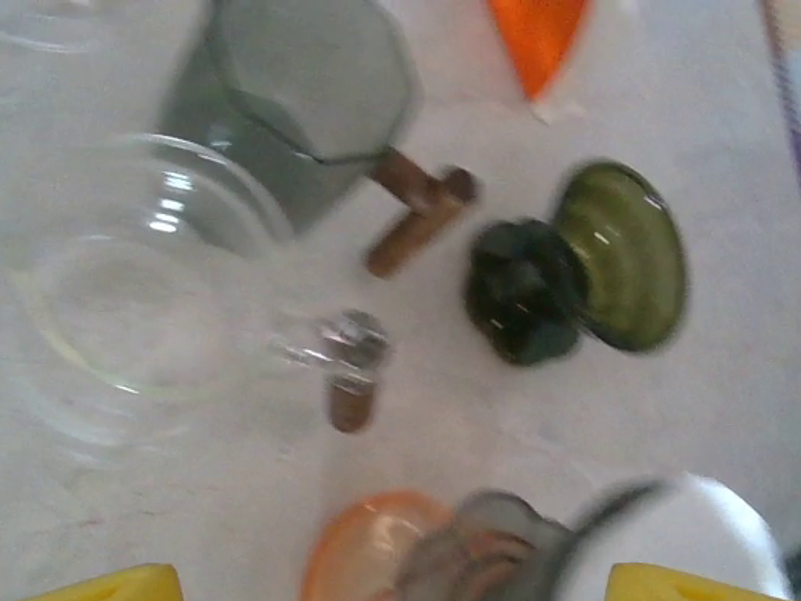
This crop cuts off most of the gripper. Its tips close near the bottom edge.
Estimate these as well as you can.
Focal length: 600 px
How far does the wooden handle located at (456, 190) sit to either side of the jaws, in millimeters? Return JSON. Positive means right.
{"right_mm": 28}
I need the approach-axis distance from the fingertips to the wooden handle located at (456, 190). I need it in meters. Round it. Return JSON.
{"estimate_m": 0.19}
